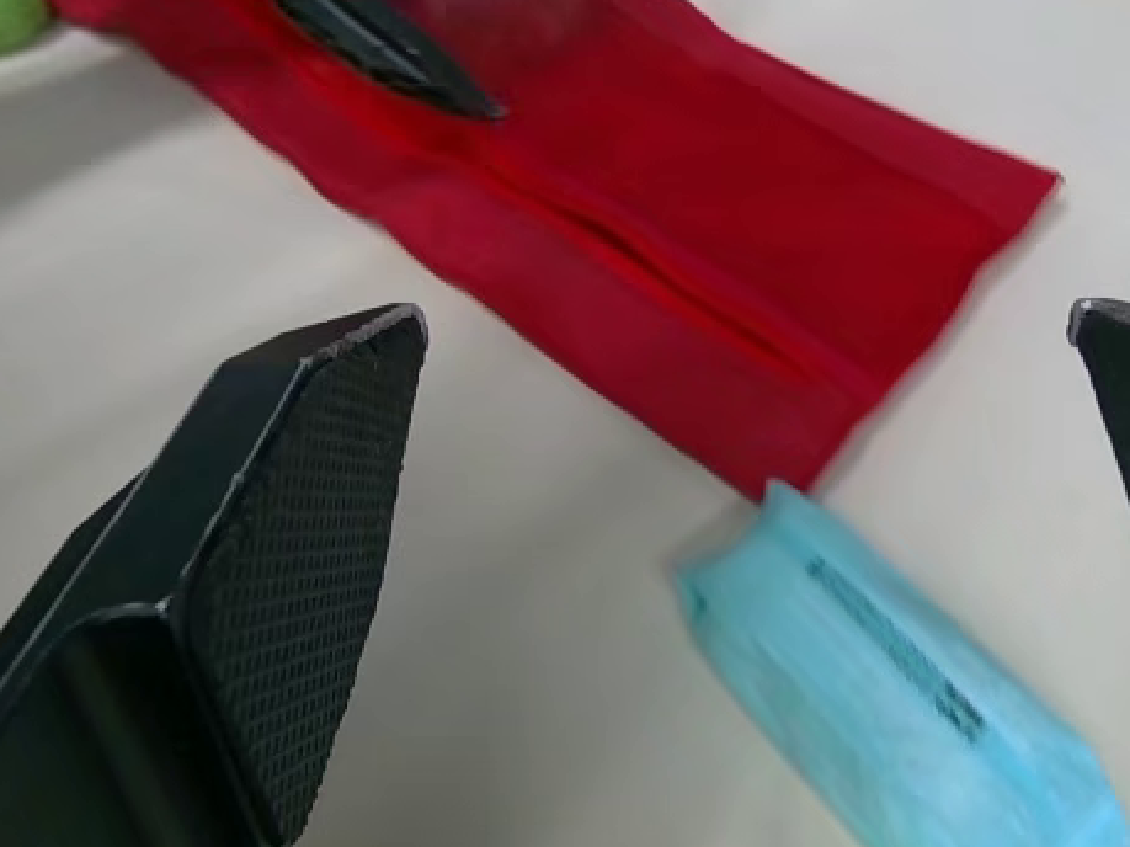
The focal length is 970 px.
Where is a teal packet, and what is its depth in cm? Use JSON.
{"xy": [951, 774], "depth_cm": 18.4}
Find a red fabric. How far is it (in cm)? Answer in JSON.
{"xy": [737, 244], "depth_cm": 31.3}
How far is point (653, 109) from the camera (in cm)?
36.1
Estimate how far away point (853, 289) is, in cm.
30.6
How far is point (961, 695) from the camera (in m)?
0.192
